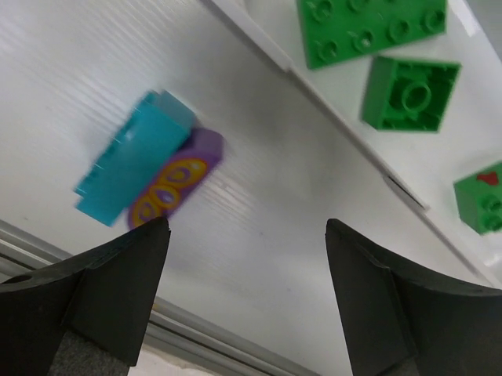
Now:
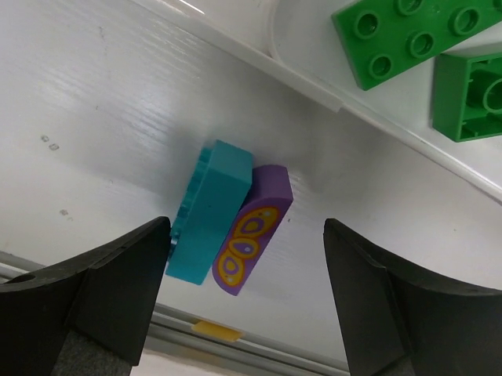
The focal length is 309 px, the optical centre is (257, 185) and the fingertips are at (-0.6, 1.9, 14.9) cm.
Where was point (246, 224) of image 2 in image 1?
[173, 172]
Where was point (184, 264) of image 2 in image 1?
[99, 201]
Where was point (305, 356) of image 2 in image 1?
[217, 335]
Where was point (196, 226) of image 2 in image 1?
[125, 162]
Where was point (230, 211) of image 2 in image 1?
[162, 154]
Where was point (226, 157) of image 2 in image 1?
[170, 105]
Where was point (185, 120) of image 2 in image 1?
[139, 63]
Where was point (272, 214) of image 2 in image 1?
[200, 168]
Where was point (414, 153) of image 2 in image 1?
[339, 135]
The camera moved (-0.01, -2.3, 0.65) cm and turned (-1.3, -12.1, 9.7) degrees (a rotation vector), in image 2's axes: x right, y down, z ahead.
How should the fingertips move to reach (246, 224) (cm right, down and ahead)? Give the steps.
In image 1: (173, 172)
Lens distortion: small
With the camera's turn undone = (173, 172) rotated by (1.3, 12.1, -9.7) degrees = (238, 174)
Shift in y = 174 - 224 = -50 px
Pixels from centre = 174 - 185 = -11 px
Depth = (focal length × move down - pixels from centre × move ahead) / shift = (309 × (-2.3) - (-11) × 0.65) / (-50) = (-710.7 - (-7.15)) / (-50) = -703.55 / (-50) = 14.1 cm
Right of the camera = (x - centre x) × depth / focal length = (246 - 257) × 14.1 / 309 = -0.5 cm
Down from the camera = (y - centre y) × depth / focal length = (224 - 185) × 14.1 / 309 = 1.8 cm
Offset = (right, down, depth) - fingertips = (-0.5, 1.8, 14.1) - (-0.6, 1.9, 14.9) = (0.1, -0.1, -0.8) cm
Between the fingers? yes
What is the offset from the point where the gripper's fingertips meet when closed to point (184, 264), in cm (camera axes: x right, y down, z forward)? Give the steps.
In image 1: (99, 201)
Lens distortion: small
With the camera's turn undone = (99, 201) rotated by (1.3, 12.1, -9.7) degrees = (178, 212)
Shift in y = 212 - 264 = -52 px
Pixels from centre = 212 - 185 = 27 px
Depth = (focal length × move down - pixels from centre × move ahead) / shift = (309 × (-2.3) - 27 × 0.65) / (-52) = (-710.7 - 17.55) / (-52) = -728.25 / (-52) = 14.0 cm
Right of the camera = (x - centre x) × depth / focal length = (184 - 257) × 14.0 / 309 = -3.3 cm
Down from the camera = (y - centre y) × depth / focal length = (264 - 185) × 14.0 / 309 = 3.6 cm
Offset = (right, down, depth) - fingertips = (-3.3, 3.6, 14.0) - (-0.6, 1.9, 14.9) = (-2.7, 1.7, -0.9) cm
Between the fingers? maybe
